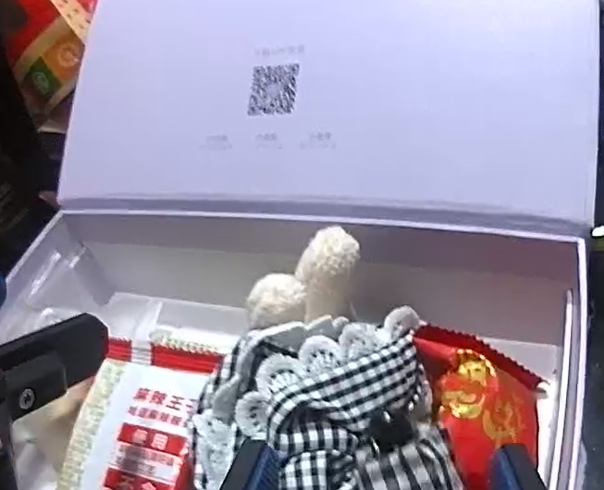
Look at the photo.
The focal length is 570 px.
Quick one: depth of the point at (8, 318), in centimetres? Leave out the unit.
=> 22.0
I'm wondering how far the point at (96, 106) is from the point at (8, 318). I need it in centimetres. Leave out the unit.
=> 10.0
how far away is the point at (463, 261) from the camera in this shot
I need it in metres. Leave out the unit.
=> 0.179
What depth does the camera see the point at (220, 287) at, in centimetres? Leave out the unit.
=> 23.9
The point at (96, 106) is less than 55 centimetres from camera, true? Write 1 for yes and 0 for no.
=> 1
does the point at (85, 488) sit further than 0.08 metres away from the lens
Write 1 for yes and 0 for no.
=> 1
